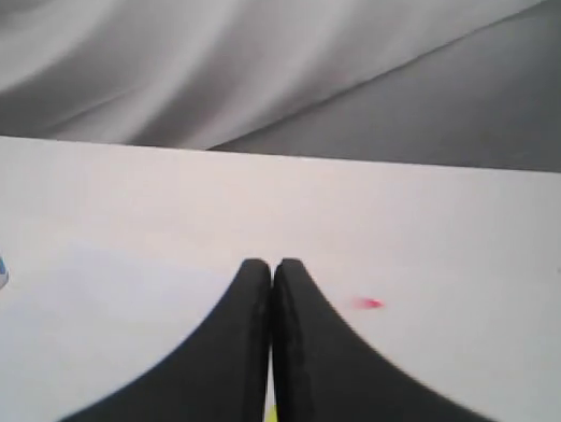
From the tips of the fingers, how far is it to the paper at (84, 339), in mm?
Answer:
I estimate 417 mm.
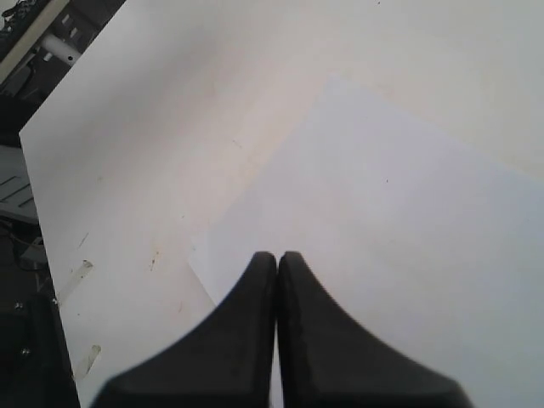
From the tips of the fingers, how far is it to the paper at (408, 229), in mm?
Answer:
I estimate 214 mm.
